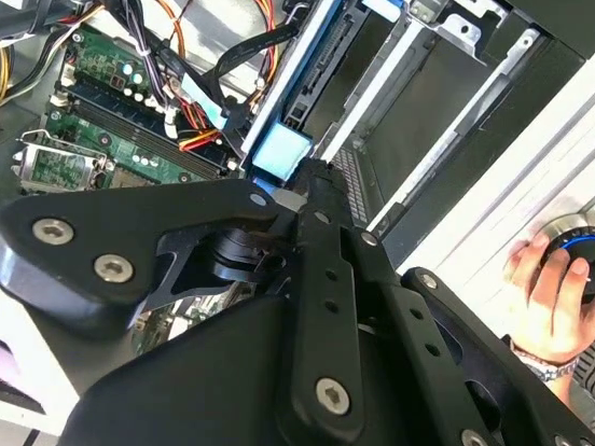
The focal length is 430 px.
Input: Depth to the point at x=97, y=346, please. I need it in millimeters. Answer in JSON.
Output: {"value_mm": 67}
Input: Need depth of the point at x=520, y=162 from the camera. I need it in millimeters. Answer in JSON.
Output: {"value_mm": 392}
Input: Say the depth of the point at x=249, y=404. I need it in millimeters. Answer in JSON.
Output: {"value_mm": 64}
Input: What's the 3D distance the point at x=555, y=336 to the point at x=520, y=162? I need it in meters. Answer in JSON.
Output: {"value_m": 0.175}
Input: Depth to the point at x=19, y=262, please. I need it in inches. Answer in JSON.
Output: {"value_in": 2.5}
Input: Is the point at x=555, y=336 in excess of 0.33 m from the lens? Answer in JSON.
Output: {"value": true}
